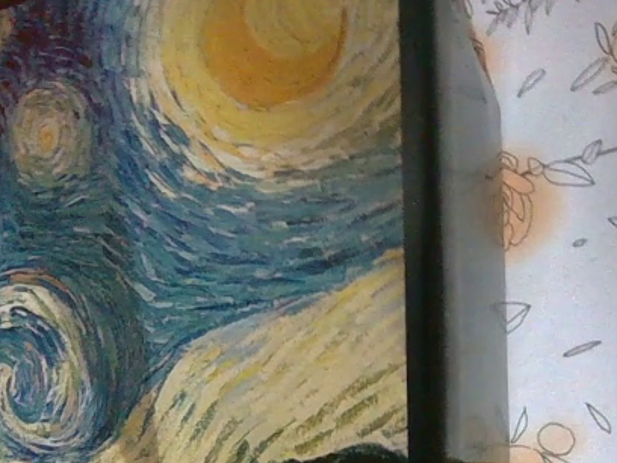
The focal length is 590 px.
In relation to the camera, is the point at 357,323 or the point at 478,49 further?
the point at 478,49

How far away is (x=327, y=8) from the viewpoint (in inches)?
3.45

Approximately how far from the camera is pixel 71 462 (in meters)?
0.101

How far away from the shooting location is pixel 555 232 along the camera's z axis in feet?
0.494

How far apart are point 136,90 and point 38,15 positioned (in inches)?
1.24

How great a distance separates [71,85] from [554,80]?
11.7cm

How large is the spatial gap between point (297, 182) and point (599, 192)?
3.76 inches

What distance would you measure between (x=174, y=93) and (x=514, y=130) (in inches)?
3.82

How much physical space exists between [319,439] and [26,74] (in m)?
0.089

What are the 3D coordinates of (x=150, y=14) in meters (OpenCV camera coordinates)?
(-0.027, -0.037, 0.102)

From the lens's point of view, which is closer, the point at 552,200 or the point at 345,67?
the point at 345,67

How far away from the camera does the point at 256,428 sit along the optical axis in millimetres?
86

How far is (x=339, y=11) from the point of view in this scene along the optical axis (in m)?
0.087

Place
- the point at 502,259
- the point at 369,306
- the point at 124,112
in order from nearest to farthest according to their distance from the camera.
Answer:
the point at 369,306, the point at 124,112, the point at 502,259

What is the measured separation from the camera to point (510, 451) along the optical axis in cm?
14.9

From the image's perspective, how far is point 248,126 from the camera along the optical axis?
0.091 metres

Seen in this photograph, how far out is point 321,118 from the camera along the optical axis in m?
0.086

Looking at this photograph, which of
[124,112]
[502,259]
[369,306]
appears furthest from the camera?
[502,259]

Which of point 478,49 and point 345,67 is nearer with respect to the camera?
point 345,67

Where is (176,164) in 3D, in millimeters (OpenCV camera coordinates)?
(-22, -11, 97)

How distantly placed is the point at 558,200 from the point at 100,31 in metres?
0.114

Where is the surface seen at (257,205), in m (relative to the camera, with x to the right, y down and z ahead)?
(-0.008, -0.004, 0.089)

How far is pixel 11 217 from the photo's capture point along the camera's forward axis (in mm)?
113
